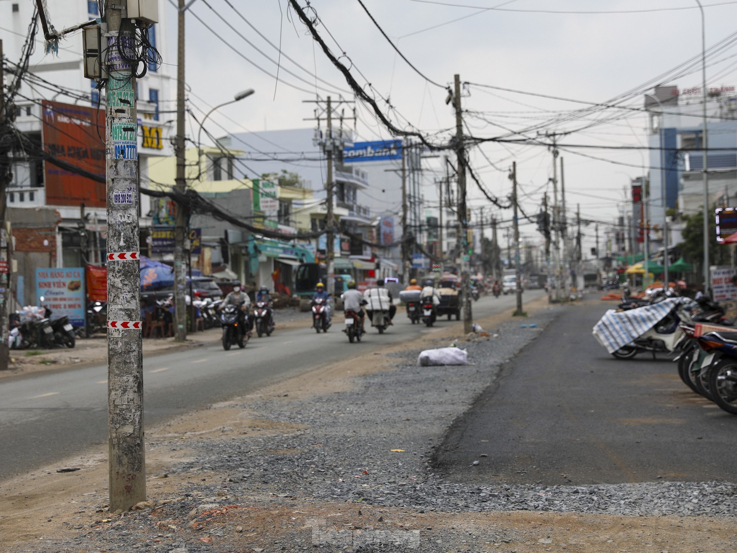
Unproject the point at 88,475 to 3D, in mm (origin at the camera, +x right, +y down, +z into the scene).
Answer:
(-2581, 1829, 7439)

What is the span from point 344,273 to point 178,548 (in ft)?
227

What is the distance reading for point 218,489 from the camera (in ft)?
20.6

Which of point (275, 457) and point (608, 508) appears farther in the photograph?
point (275, 457)

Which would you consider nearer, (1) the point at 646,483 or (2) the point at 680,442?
(1) the point at 646,483

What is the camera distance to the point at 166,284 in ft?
104

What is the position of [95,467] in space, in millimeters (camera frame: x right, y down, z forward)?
(-2631, 1847, 7794)

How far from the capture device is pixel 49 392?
1359 centimetres

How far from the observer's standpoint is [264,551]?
15.4 ft

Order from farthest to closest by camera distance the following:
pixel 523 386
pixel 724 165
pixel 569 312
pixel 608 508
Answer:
1. pixel 724 165
2. pixel 569 312
3. pixel 523 386
4. pixel 608 508

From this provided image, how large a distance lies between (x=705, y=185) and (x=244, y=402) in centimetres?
2970

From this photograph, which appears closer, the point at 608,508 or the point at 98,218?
the point at 608,508

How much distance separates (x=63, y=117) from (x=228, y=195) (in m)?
18.0

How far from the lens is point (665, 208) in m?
77.2

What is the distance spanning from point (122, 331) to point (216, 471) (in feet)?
6.31

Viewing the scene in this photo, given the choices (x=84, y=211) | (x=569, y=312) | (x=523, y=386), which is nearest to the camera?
(x=523, y=386)

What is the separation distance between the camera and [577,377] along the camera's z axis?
1388cm

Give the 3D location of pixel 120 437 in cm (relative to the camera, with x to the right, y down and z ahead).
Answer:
(-175, 114, 569)

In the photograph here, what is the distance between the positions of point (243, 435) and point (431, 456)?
96.4 inches

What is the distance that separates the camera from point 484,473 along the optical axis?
274 inches

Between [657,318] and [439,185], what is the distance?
5447 cm

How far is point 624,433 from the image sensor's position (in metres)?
8.60

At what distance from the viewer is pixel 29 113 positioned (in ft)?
130
